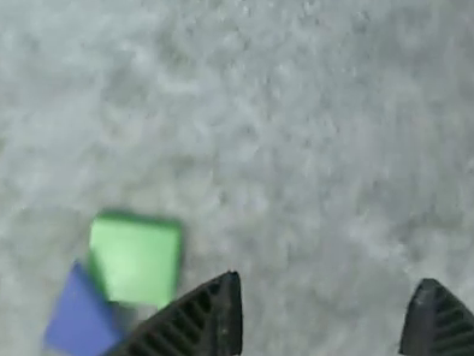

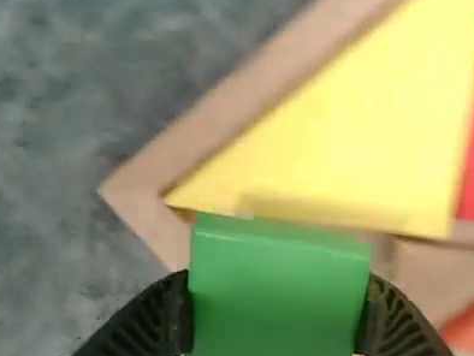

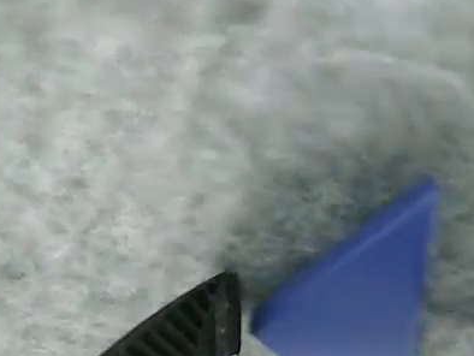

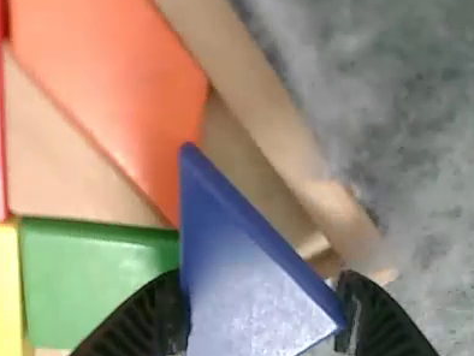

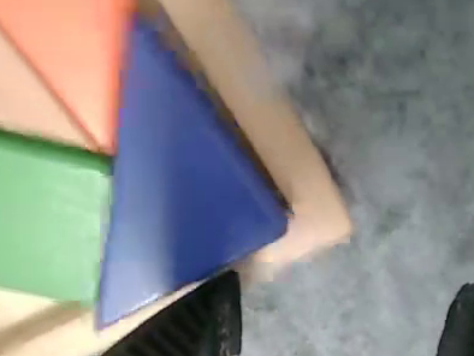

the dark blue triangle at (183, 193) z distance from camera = 11.0 cm.
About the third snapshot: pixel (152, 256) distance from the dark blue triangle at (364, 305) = 4.6 cm.
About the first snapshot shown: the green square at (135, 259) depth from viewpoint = 23.2 cm.
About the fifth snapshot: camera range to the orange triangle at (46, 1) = 9.8 cm.
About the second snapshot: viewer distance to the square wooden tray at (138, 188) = 13.2 cm.
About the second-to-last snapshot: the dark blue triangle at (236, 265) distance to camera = 10.6 cm.
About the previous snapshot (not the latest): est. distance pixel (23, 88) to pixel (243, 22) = 4.4 cm.
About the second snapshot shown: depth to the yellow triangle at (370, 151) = 12.8 cm.
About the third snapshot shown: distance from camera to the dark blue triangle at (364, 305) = 10.7 cm.
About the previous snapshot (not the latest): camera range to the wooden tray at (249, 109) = 11.0 cm.
